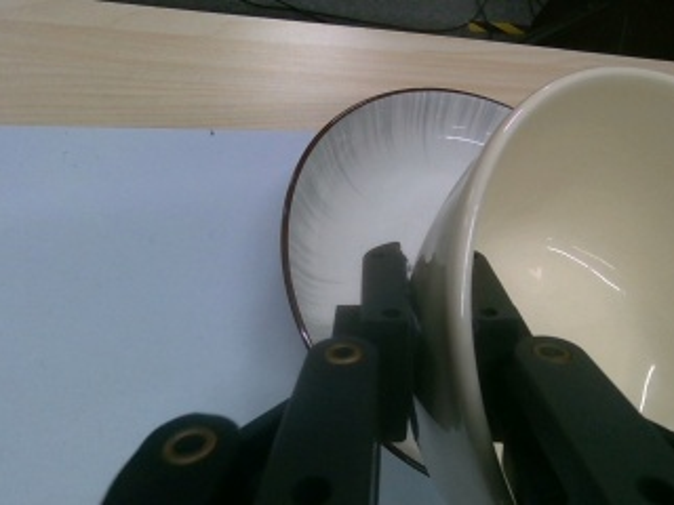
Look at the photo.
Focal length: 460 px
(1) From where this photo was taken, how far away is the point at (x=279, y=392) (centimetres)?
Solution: 17 cm
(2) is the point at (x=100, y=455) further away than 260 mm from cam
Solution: no
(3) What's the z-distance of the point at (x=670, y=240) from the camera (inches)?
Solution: 5 in
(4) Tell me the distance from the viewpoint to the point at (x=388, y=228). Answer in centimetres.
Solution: 20 cm
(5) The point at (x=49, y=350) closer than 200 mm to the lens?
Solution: yes
